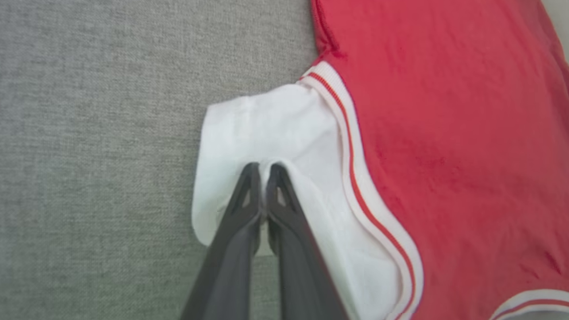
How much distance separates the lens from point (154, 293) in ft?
0.344

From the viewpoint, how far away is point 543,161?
254mm

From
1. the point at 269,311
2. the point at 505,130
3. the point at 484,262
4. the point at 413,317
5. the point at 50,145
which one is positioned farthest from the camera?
the point at 505,130

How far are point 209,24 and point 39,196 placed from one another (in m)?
0.102

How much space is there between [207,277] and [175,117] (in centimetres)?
7.6

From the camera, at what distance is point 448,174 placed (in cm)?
18.7

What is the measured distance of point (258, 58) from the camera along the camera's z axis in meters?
0.139

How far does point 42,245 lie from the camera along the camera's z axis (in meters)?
0.089

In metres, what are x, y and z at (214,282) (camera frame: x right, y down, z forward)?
(-0.015, 0.027, 0.060)

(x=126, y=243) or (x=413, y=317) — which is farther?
(x=413, y=317)

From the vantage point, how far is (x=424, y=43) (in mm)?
199

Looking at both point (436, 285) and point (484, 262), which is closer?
point (436, 285)

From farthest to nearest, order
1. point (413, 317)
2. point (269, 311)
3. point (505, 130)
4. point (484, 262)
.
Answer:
1. point (505, 130)
2. point (484, 262)
3. point (413, 317)
4. point (269, 311)

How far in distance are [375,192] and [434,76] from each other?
10.2 cm

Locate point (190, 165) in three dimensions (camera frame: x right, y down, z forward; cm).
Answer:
(-4.0, 0.2, 11.6)

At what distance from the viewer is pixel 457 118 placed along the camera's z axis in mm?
200

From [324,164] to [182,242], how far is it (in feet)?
0.238

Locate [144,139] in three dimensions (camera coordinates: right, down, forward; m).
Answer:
(-0.057, -0.008, 0.109)

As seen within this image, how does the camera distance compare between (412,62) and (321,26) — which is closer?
(321,26)

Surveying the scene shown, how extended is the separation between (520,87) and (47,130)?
1.096ft

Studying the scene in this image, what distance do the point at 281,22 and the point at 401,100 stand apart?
0.280ft

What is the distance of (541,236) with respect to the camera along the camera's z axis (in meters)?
0.226

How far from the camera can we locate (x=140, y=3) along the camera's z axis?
116 mm
